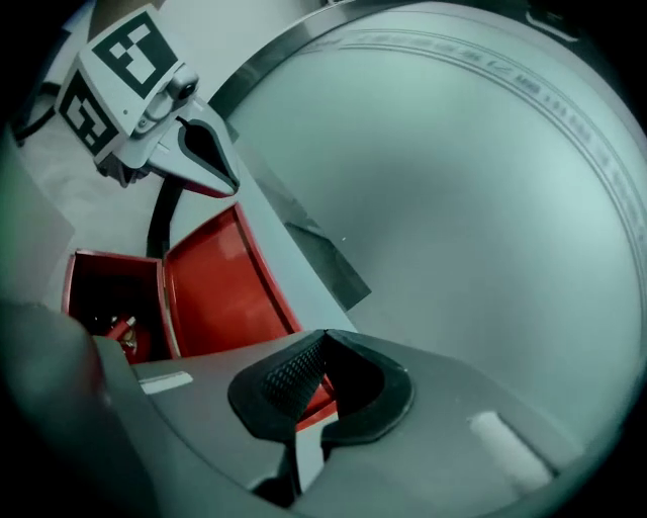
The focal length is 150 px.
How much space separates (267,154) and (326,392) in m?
0.424

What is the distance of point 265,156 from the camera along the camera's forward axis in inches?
10.78

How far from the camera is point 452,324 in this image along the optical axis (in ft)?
0.390

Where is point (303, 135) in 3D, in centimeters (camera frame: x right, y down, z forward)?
(-3.8, -21.6, 23.1)

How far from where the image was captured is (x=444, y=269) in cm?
12.9

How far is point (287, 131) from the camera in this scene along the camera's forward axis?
25.3cm

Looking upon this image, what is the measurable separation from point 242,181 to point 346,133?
24.6 cm

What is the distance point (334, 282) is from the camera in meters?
0.182

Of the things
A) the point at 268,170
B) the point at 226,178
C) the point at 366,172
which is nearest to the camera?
the point at 226,178

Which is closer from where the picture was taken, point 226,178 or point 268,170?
point 226,178

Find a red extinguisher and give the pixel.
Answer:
(126,335)

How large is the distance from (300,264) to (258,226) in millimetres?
116

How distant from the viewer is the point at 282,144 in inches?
9.99

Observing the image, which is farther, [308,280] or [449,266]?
[308,280]

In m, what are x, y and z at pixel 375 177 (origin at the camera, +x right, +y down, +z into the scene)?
(0.061, -0.095, 0.168)

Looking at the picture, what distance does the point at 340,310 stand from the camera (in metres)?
0.175

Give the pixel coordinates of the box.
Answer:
[109, 294]

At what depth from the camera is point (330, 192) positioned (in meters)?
0.195
